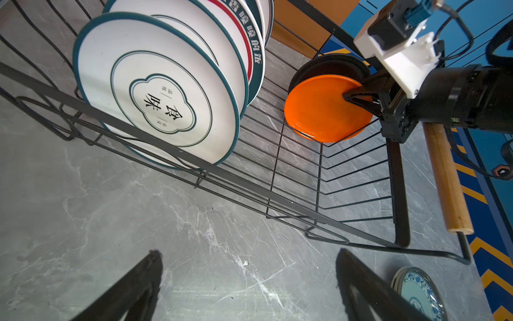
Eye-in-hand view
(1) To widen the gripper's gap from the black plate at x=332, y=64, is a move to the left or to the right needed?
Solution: left
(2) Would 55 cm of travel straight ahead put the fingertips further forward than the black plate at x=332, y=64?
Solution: yes
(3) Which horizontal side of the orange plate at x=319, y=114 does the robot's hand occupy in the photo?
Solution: left
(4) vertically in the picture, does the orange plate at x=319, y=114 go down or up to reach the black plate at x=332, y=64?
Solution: up
